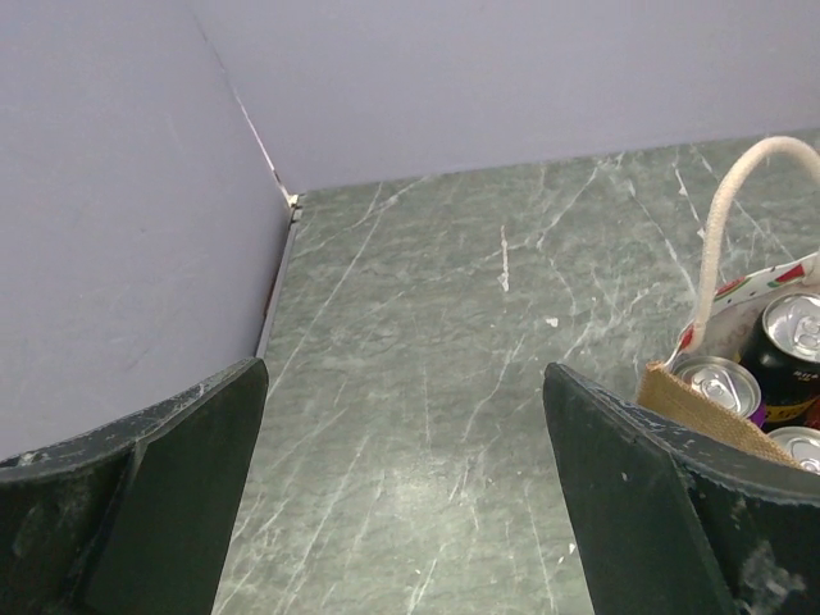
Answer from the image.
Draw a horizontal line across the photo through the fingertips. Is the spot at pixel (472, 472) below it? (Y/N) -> Y.
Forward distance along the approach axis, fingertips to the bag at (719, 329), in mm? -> That'd be 151 mm.
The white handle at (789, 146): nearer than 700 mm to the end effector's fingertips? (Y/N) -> Y.
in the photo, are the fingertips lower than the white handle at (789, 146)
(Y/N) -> Y.
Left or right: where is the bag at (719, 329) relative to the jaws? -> For the bag at (719, 329), it's right.
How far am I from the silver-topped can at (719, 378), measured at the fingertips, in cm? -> The gap is 28.8 cm.
